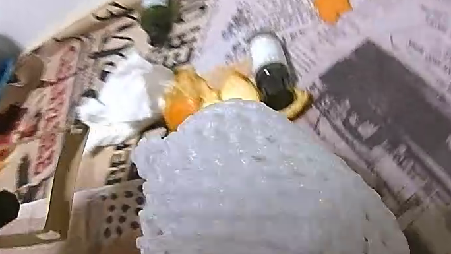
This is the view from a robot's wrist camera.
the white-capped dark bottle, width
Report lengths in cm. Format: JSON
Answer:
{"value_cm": 3.2}
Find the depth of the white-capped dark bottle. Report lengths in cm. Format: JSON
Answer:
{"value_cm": 28.7}
